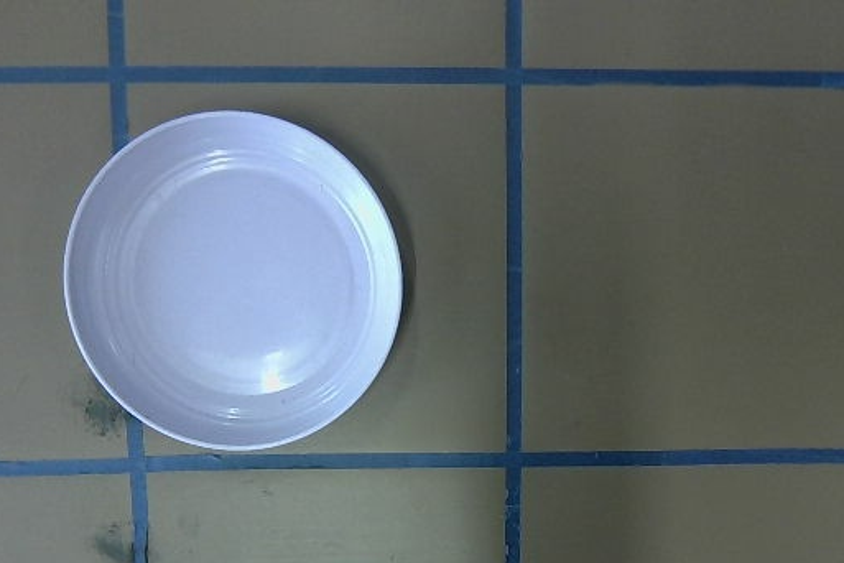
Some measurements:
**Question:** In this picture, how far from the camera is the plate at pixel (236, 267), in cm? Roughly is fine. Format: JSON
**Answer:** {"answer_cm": 47}

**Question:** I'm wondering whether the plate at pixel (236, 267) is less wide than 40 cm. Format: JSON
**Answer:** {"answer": true}

